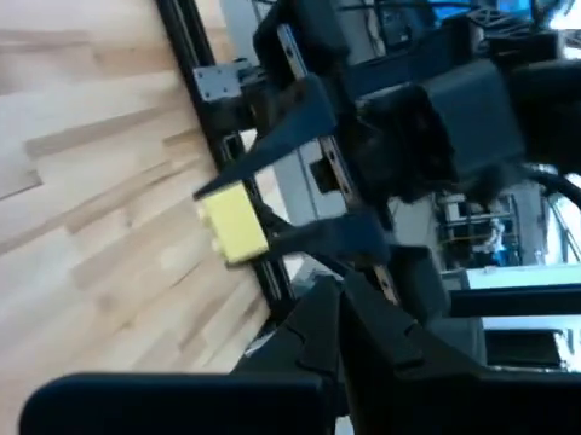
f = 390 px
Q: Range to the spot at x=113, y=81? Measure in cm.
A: 49 centimetres
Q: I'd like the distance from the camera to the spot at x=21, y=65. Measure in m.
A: 0.39 metres
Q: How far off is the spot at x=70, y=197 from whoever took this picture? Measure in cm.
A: 42 centimetres
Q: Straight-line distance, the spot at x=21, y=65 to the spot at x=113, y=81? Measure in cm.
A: 11 centimetres
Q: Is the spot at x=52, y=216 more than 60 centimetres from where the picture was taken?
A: nope
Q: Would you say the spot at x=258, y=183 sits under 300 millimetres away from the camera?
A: nope
